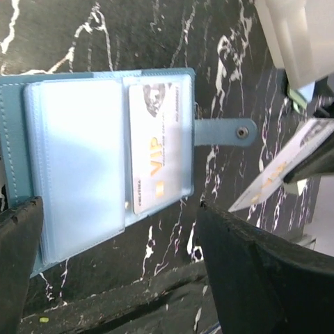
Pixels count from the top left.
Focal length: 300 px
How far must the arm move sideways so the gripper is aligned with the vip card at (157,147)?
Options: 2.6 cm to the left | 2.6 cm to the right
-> 2.6 cm to the right
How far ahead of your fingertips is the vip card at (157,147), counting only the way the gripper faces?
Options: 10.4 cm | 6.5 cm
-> 6.5 cm
